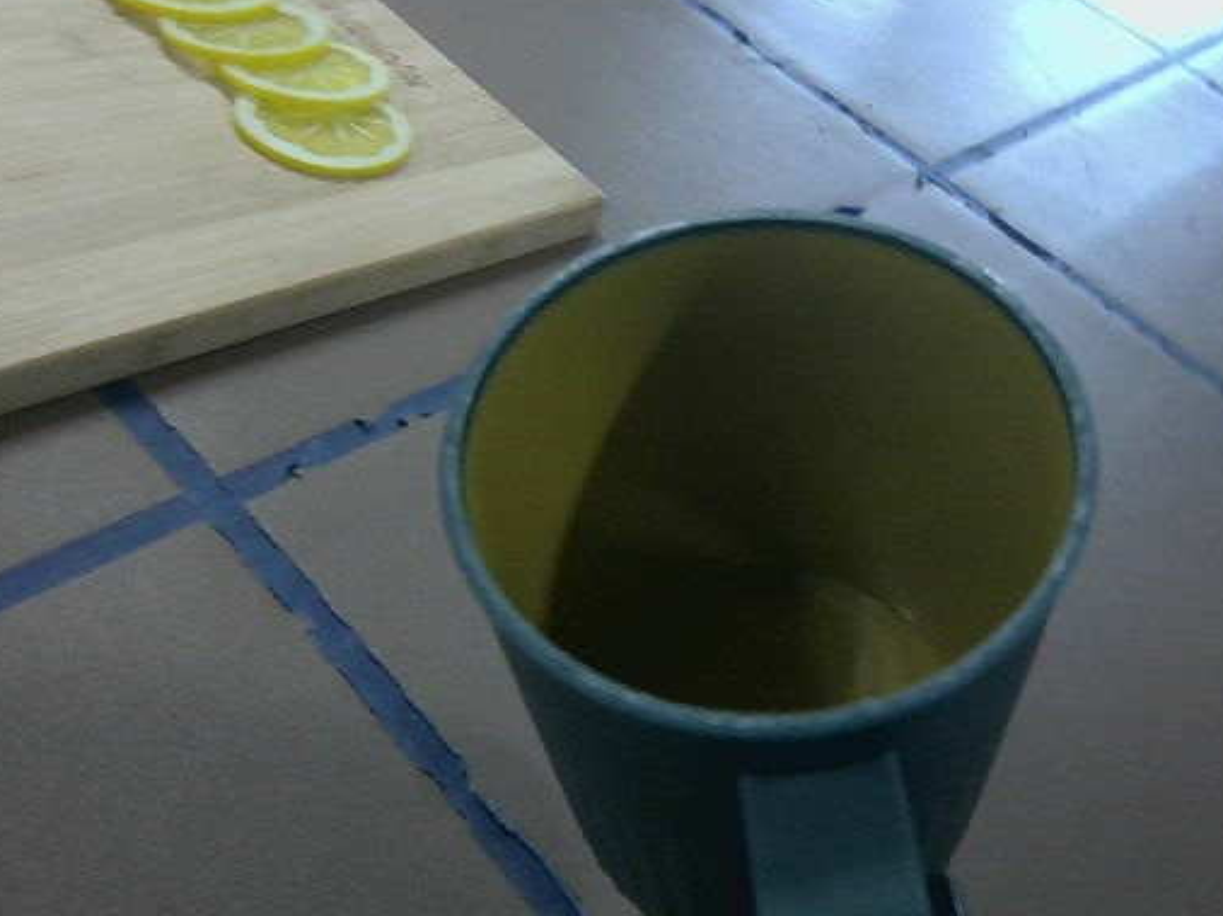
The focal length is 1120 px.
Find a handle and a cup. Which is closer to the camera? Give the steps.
Handle: at (830, 832), depth ≈ 10.6 cm
Cup: at (764, 675), depth ≈ 19.1 cm
Compare the depths: 10.6 < 19.1
Closer: handle
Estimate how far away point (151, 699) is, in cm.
24.7
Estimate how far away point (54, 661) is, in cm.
24.6
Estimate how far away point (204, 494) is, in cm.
29.1
